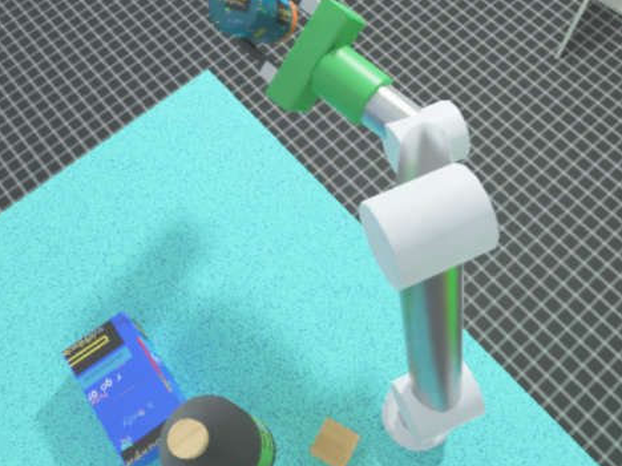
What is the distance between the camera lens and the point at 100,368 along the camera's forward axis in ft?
2.497

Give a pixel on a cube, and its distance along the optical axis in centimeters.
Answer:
(334, 444), 73.5 centimeters

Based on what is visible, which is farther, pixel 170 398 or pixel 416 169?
pixel 170 398

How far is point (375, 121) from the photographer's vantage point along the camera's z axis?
25.45 inches

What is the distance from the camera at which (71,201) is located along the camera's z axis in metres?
0.927

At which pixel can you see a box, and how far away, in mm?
(125, 387), 751 mm

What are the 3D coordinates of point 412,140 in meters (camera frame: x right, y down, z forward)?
(0.096, -0.088, 0.563)

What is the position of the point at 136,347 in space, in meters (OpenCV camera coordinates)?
(-0.222, 0.145, 0.769)

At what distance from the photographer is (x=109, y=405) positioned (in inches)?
29.27

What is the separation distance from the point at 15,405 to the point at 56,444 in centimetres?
8.1

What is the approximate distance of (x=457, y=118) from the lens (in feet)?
2.042

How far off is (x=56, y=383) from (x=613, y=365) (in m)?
1.500

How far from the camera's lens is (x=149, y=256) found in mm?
887

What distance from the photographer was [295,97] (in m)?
0.674

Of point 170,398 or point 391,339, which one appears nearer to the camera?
point 170,398

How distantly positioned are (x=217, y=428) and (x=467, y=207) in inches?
11.67

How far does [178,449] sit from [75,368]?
13.12 inches

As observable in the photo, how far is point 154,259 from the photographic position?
885mm
